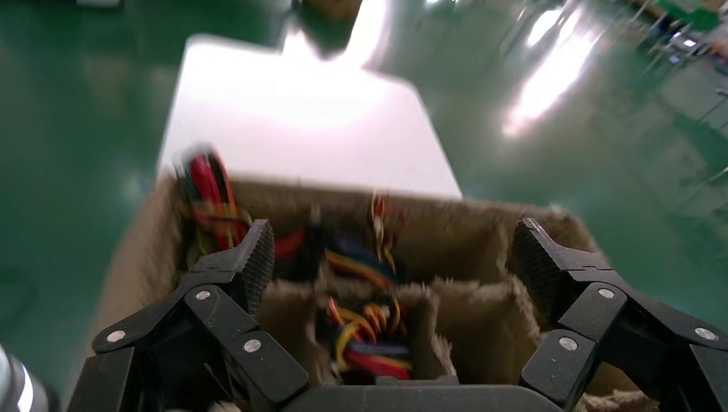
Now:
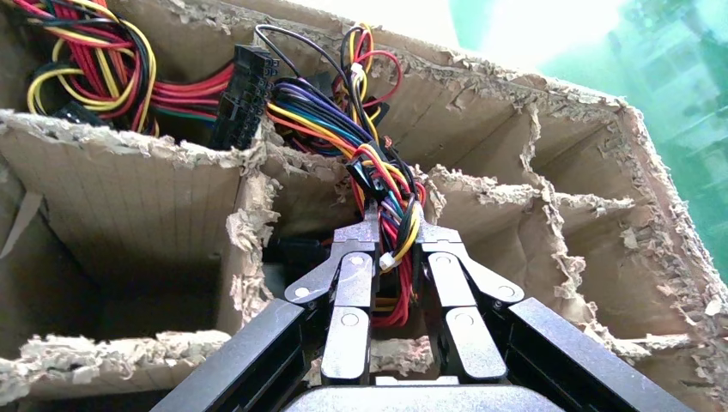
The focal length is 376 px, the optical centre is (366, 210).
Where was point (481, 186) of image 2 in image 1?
[468, 289]
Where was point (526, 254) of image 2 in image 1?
[513, 335]
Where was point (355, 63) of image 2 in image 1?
[375, 221]
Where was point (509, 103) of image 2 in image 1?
[482, 227]
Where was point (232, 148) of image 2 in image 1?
[306, 283]
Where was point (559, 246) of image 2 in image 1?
[531, 327]
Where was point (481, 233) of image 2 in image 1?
[477, 322]
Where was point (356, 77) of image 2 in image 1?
[376, 229]
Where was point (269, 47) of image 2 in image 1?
[321, 216]
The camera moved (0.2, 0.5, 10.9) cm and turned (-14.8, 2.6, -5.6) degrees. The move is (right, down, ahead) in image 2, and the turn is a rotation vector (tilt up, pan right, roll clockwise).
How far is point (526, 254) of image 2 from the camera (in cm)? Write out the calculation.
In image 1: (513, 335)
Lens distortion: small
Without the rotation = (513, 335) rotated by (14.8, -2.6, 5.6) degrees = (479, 244)
Disparity in x = 479 - 526 = -47 px
Pixels from centre = 479 - 366 = 113 px
Depth = (focal length × move right - pixels from centre × move ahead) / disparity = (376 × 0.2 - 113 × 10.9) / (-47) = (75.2 - 1231.7) / (-47) = -1156.5 / (-47) = 24.6 cm
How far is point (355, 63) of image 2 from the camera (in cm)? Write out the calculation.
In image 1: (375, 221)
Lens distortion: small
Without the rotation = (375, 221) rotated by (14.8, -2.6, 5.6) degrees = (362, 122)
Disparity in y = 122 - 63 = 59 px
Pixels from centre = 122 - 210 = -88 px
Depth = (focal length × move down - pixels from centre × move ahead) / disparity = (376 × 0.5 - (-88) × 10.9) / 59 = (188 - (-959.2)) / 59 = 1147.2 / 59 = 19.4 cm
